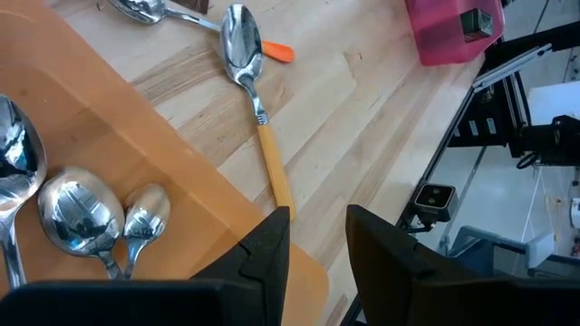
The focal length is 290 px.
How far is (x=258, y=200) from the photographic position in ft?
0.864

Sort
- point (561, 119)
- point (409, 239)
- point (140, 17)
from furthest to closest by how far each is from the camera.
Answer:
1. point (561, 119)
2. point (140, 17)
3. point (409, 239)

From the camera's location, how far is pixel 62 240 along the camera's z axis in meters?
0.164

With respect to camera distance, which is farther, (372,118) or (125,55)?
(372,118)

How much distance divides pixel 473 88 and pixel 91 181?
66.2 cm

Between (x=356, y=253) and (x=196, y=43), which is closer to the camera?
(x=356, y=253)

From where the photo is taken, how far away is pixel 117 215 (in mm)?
182

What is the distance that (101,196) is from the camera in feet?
0.584

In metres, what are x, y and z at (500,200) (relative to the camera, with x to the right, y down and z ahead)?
(2.304, 0.386, 3.221)

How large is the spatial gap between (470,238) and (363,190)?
55.34 inches

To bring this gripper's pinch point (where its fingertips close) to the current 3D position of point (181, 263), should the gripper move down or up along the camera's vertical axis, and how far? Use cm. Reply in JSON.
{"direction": "down", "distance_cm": 5.5}

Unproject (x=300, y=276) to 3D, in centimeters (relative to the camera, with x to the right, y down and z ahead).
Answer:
(0.8, 11.0, 29.0)

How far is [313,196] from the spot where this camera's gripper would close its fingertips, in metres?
0.197

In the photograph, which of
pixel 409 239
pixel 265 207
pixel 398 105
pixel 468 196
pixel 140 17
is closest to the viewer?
pixel 409 239

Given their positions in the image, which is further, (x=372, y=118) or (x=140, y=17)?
(x=372, y=118)

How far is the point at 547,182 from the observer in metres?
4.452

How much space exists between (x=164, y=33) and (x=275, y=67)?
3.97 inches

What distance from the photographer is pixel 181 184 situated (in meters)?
0.221

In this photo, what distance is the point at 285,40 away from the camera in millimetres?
284

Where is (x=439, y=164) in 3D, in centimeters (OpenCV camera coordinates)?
(24.9, -0.2, 49.5)

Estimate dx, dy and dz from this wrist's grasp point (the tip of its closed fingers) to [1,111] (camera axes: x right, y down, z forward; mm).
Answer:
(-139, -43, 19)

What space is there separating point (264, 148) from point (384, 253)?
0.199 meters

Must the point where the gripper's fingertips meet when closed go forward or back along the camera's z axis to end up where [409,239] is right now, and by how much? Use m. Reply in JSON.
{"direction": "back", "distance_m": 0.033}

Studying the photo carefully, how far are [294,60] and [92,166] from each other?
197 mm

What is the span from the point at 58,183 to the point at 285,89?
7.56 inches

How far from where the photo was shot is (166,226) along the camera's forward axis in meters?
0.214

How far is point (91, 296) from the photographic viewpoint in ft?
0.117
